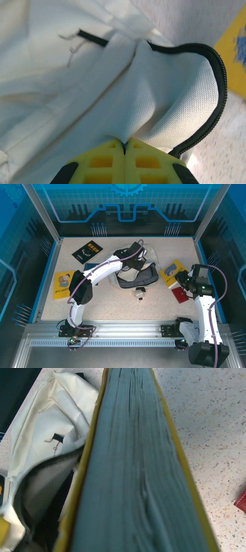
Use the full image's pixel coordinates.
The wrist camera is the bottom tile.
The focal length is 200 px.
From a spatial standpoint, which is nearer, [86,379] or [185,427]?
[185,427]

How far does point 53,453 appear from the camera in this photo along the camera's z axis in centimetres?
37.0

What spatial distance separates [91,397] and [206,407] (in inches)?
7.57

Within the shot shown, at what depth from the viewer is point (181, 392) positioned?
11.24 inches

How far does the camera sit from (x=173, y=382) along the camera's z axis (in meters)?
0.295

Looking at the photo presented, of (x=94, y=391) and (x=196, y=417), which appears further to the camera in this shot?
(x=94, y=391)

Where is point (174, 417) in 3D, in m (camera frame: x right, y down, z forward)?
(0.073, -0.060, 0.289)

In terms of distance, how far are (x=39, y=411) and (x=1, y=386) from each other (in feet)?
0.760

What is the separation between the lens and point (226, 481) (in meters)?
0.238

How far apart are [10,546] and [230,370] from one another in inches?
13.55

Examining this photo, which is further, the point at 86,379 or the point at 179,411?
the point at 86,379

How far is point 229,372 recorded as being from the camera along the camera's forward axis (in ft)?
0.815

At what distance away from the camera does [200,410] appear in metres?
0.267

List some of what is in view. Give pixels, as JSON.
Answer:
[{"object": "yellow book", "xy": [134, 475]}]

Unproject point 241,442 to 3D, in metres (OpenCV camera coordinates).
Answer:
(0.137, -0.020, 0.233)

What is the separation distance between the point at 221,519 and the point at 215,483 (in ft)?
0.146

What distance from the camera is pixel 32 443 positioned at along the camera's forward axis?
0.379 m

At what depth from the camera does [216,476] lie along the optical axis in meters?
0.245
